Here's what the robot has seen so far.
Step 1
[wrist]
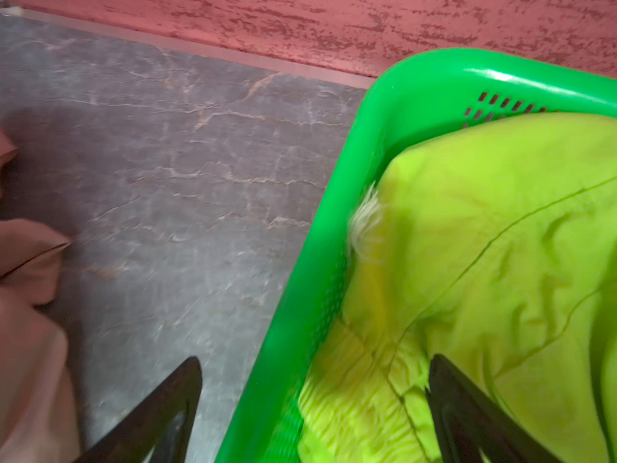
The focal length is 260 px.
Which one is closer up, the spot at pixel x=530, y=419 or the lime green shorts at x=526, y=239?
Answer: the spot at pixel x=530, y=419
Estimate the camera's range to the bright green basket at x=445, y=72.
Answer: 6.5 inches
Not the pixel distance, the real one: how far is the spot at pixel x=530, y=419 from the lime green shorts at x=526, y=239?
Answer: 3.7 inches
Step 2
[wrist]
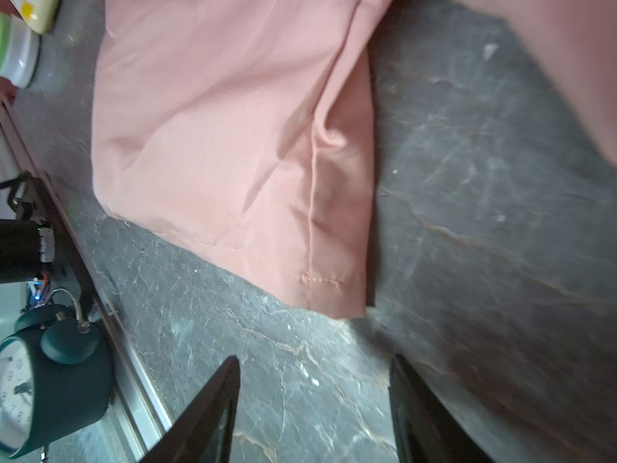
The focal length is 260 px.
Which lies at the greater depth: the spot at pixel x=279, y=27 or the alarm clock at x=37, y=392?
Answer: the alarm clock at x=37, y=392
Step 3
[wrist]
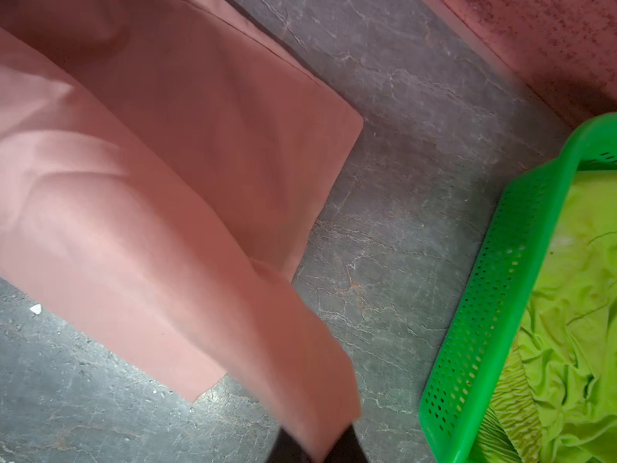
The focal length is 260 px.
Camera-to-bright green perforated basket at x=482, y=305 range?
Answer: 10.1 inches
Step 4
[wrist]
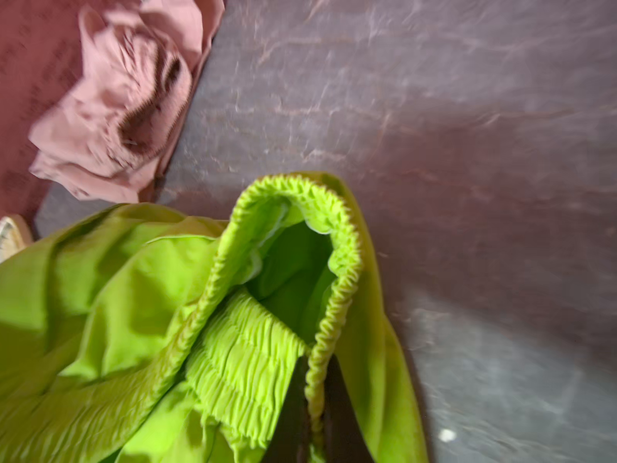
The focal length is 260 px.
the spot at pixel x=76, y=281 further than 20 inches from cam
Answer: no
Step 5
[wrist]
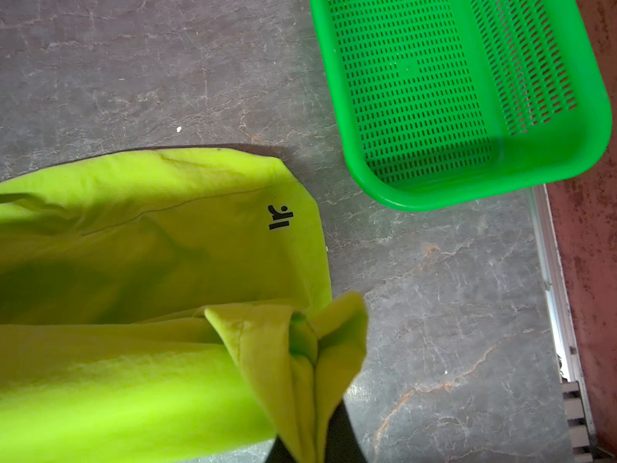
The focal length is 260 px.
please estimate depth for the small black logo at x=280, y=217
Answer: 12.3 inches
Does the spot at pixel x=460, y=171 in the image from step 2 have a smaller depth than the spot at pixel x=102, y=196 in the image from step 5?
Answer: yes
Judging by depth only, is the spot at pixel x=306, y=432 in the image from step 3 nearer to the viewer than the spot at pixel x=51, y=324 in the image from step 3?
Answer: yes
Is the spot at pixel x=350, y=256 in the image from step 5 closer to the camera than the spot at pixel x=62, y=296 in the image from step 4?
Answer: no
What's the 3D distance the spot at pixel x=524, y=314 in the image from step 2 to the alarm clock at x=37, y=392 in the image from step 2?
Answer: 11.9 inches
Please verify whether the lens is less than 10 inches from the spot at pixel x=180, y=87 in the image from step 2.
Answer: yes
